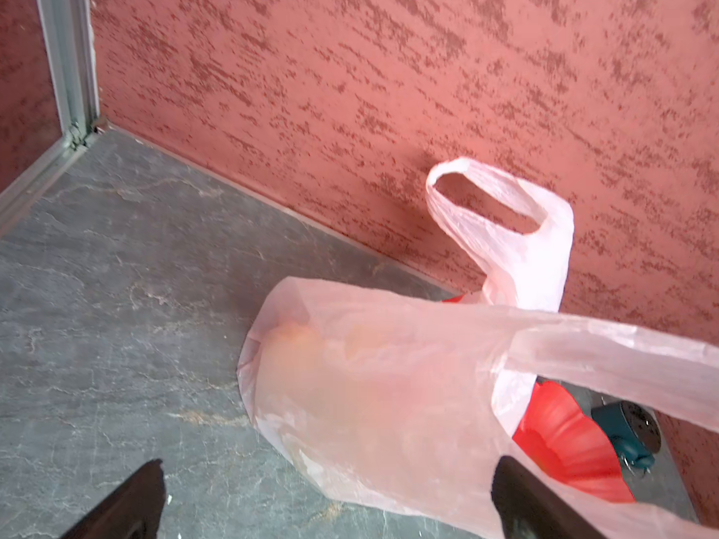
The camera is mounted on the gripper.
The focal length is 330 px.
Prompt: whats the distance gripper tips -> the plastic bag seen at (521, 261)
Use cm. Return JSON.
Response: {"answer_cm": 26.1}

